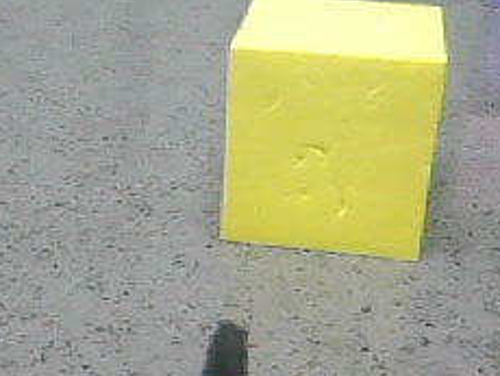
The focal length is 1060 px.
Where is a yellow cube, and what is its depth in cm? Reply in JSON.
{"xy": [335, 98], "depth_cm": 29.8}
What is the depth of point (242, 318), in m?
0.286
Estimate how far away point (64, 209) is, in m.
0.342
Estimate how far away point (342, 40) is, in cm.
30.6
